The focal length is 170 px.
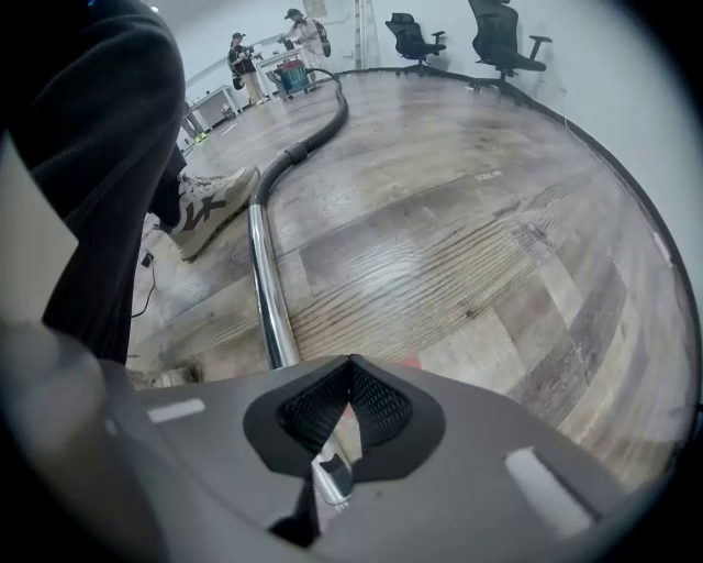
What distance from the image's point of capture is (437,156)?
28.7 centimetres

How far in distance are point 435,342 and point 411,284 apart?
0.076 m

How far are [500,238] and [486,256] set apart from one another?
4.8cm

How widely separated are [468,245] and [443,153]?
0.248 meters

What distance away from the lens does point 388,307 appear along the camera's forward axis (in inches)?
7.75

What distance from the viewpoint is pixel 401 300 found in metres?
0.197

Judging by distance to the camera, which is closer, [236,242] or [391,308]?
[391,308]

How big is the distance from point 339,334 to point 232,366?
16.9 cm

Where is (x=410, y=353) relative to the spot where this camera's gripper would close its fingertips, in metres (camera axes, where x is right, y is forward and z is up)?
(0.074, 0.063, -0.034)

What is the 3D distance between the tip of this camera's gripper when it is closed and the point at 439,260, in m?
0.178

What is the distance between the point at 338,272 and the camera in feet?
0.744

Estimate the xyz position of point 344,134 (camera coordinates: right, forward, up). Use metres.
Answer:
(-0.018, 0.388, 0.403)

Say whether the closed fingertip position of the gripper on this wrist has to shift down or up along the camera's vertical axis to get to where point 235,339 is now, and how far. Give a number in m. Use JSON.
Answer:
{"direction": "down", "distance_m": 0.041}

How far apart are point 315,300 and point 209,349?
0.207 meters

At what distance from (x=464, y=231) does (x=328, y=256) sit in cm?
20.5

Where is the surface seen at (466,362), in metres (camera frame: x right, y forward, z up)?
(0.131, 0.153, -0.098)

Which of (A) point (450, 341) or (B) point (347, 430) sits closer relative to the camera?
(B) point (347, 430)

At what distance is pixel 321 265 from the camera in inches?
9.27

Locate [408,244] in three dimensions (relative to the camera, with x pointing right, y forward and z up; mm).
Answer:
(80, 223, 44)

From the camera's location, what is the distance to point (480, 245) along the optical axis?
201 mm

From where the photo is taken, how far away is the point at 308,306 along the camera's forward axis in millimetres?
215

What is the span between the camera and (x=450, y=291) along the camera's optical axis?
0.189 meters

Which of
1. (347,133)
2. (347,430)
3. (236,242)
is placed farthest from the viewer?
(347,133)

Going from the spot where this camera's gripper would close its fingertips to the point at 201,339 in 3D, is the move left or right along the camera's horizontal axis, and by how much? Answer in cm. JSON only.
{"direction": "left", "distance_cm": 25.4}

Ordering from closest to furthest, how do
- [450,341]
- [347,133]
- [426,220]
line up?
1. [450,341]
2. [426,220]
3. [347,133]

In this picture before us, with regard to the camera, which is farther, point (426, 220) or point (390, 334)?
point (426, 220)

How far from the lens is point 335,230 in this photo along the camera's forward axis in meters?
0.255
